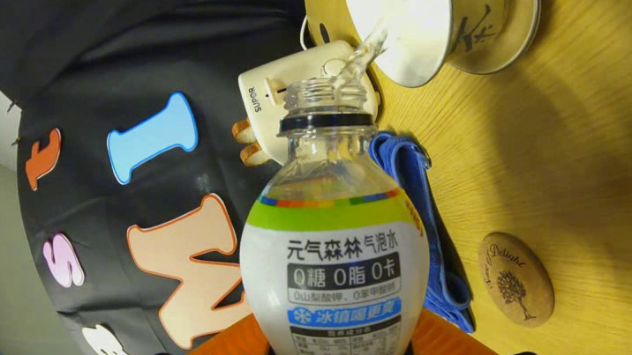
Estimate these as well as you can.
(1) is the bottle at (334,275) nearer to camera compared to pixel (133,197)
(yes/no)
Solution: yes
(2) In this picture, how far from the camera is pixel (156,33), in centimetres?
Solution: 62.6 centimetres
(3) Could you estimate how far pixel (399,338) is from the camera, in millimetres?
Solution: 76 millimetres
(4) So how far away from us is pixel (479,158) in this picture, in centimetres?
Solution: 19.8 centimetres
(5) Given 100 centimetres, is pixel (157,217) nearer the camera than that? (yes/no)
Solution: yes
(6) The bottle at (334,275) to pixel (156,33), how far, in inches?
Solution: 35.1 inches
